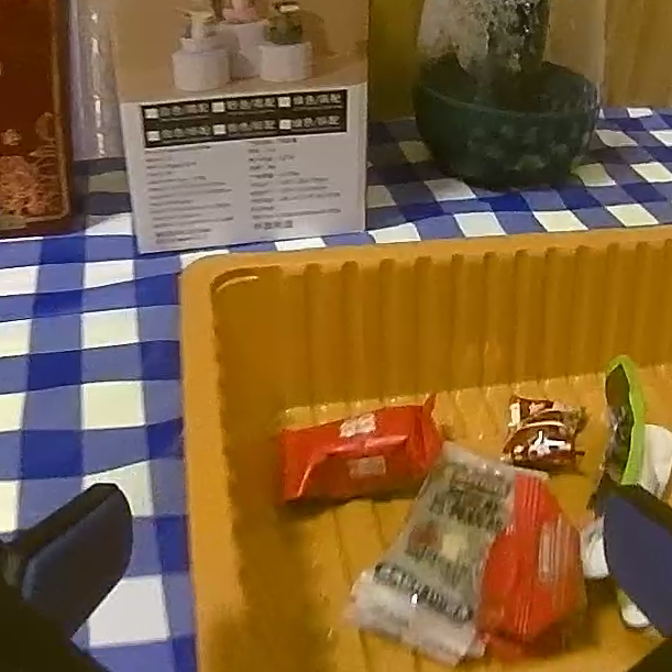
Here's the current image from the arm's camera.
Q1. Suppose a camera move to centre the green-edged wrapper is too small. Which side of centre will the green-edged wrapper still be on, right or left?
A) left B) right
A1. B

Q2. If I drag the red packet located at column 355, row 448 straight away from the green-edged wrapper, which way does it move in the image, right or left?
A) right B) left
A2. B

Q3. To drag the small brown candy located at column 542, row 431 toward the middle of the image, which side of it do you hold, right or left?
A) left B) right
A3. A

